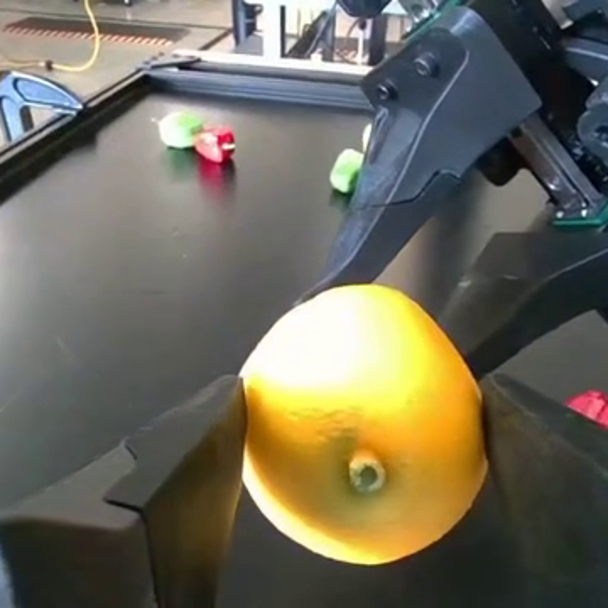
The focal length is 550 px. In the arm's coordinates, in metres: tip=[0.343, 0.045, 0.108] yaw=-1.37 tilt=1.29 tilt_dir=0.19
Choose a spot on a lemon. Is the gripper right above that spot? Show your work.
Lemon: pixel (365, 424)
Going straight down, the gripper lands: below the image
Error right in the image ≈ -0.001 m
Error up in the image ≈ -0.012 m, ignoring height (the point only appears above the landing spot because of the viewpoint)
Image right, in the arm's axes = (cos(yaw), sin(yaw)) = (cos(-1.37), sin(-1.37)) = (0.199, -0.980)
Image up, in the arm's axes = (-sin(yaw), cos(yaw)) = (0.980, 0.199)
Move = error right · image right + error up · image up = -0.001 · (0.199, -0.980) + (-0.012) · (0.980, 0.199) = (-0.012, -0.001) m
Goal = tip + move = (0.343, 0.045) + (-0.012, -0.001) = (0.331, 0.044) m
Length of the move = √((-0.012)² + (-0.001)²) = 0.012 m
Lined up (within 0.02 m)? 0.012 < 0.02, so yes
